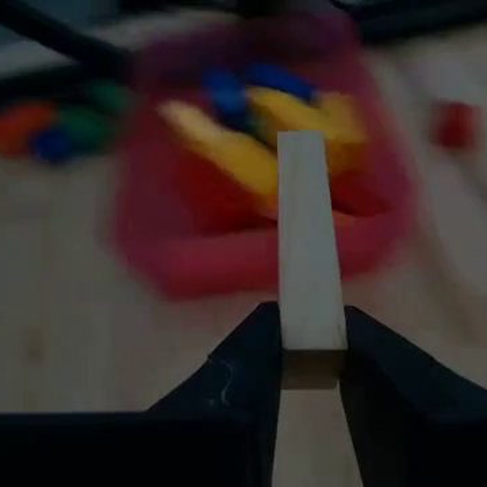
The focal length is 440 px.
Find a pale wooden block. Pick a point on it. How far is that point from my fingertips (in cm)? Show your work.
Where the fingertips would meet: at (312, 320), depth ≈ 10.9 cm
Pale wooden block: at (310, 282), depth ≈ 9.9 cm
Forward = object depth - fingertip depth = 9.9 - 10.9 = -1.0 cm
Right of the fingertips ≈ -0.1 cm
Down from the fingertips ≈ -1.0 cm
Distance = √(forward² + right² + down²) = √((-1.0)² + (-0.1)² + (-1.0)²) = 1.4 cm
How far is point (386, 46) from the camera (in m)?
0.466
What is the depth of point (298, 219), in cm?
11.1
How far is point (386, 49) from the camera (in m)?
0.463
